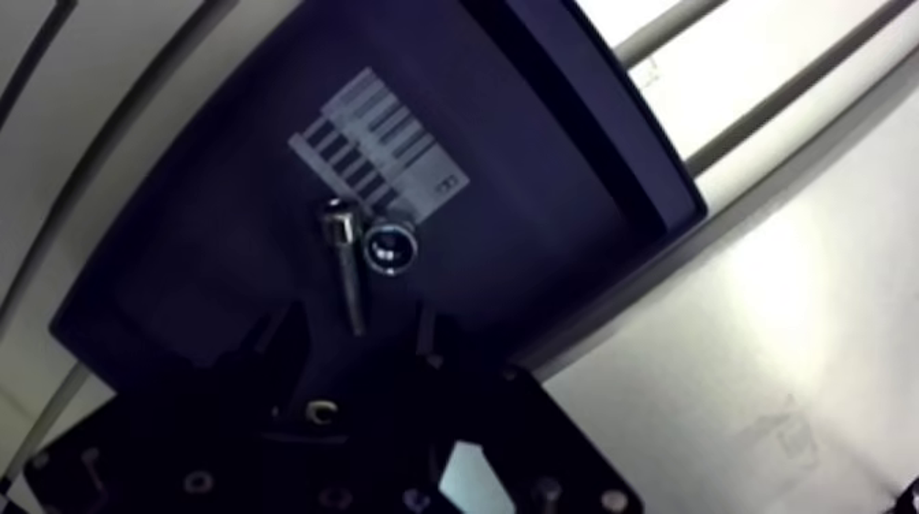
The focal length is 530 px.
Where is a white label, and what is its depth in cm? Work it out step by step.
Position in the image: (368, 149)
Endpoints: (325, 103), (431, 213)
Apparent size = sqrt((431 - 325)^2 + (213 - 103)^2) = 153 px
True size: about 5.0 cm
Depth = focal length * true size / apparent size = 530 * 5.0 / 153 = 17.3 cm
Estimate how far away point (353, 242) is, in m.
0.166
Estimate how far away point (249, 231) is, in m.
0.172
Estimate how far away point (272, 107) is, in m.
0.153
